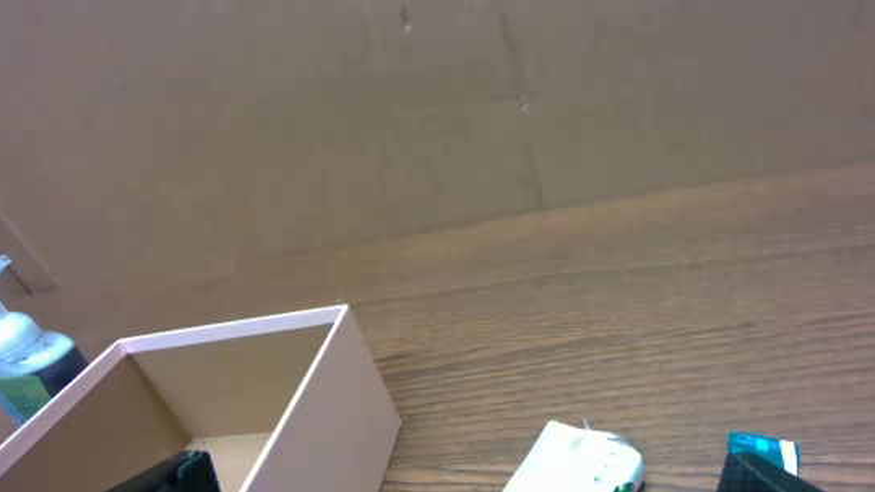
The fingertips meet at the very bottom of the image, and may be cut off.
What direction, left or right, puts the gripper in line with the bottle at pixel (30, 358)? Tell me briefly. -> Left, that's it.
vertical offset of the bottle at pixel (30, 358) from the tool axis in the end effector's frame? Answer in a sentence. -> Go 0.141 m down.
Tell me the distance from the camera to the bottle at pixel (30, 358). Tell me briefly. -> Looks like 0.399 m.
